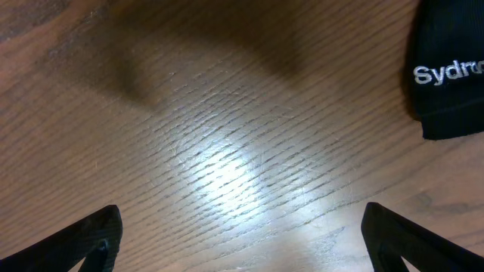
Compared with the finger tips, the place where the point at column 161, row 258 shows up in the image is lower.
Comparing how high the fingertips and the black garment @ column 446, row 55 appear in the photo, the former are lower.
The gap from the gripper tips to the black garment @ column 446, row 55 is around 130 millimeters.
